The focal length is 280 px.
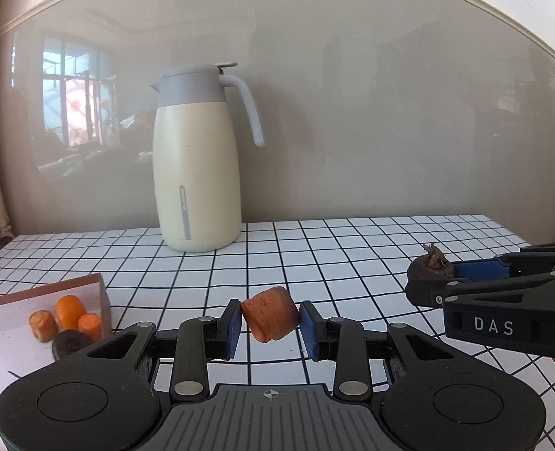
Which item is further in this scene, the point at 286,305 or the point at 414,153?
the point at 414,153

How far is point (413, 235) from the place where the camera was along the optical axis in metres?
0.46

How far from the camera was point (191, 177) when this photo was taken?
364 mm

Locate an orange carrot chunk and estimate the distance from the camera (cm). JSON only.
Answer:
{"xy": [269, 314], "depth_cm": 13.7}

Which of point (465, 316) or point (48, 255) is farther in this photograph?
point (48, 255)

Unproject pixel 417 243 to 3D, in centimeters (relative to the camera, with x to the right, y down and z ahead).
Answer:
(23.6, 2.9, 43.2)

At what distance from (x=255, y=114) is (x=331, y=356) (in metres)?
0.34

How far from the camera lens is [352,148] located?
0.51m

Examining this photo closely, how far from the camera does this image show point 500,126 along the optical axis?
51.1 cm

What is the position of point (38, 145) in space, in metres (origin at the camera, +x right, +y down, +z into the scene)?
(-0.526, -0.187, 0.435)

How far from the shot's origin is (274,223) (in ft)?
1.68

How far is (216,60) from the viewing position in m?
0.43

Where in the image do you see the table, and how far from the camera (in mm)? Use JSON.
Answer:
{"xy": [346, 251], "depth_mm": 413}

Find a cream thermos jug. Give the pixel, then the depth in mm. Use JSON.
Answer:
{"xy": [196, 167], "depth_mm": 362}

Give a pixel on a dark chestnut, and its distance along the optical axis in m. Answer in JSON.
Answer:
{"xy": [69, 342], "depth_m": 0.181}

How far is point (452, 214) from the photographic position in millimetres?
582

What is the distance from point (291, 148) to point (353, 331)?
0.45 m

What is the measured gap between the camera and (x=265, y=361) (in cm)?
22.4

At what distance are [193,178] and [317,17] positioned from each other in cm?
37.8

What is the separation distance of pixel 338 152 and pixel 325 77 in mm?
146

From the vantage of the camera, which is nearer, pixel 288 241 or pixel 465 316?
pixel 465 316
